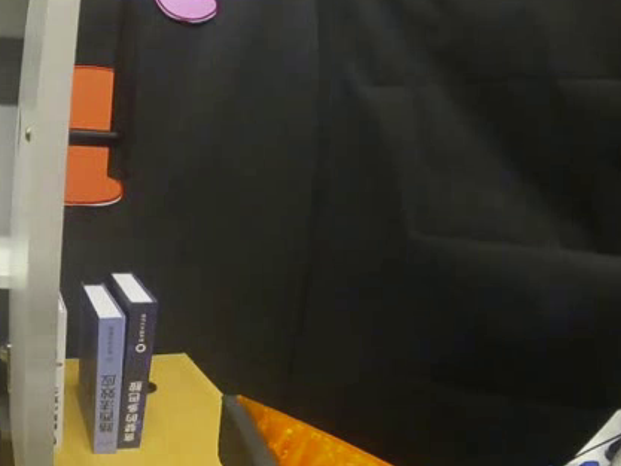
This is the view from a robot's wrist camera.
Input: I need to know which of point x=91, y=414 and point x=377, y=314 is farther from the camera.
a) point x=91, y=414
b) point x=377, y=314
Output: b
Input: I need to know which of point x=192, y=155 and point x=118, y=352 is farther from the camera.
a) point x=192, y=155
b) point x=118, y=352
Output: a
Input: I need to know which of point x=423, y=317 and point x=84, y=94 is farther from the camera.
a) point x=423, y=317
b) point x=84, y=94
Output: a
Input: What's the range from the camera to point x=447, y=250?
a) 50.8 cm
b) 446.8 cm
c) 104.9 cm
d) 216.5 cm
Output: c
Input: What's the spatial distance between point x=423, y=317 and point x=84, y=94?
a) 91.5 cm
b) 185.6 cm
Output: a
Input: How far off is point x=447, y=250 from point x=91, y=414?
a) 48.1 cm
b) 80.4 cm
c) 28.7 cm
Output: b
